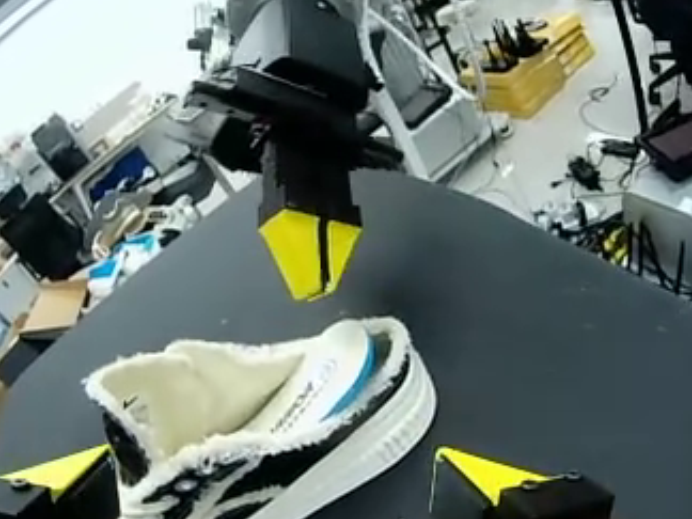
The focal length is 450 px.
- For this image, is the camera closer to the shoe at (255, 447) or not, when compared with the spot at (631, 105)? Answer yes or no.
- yes
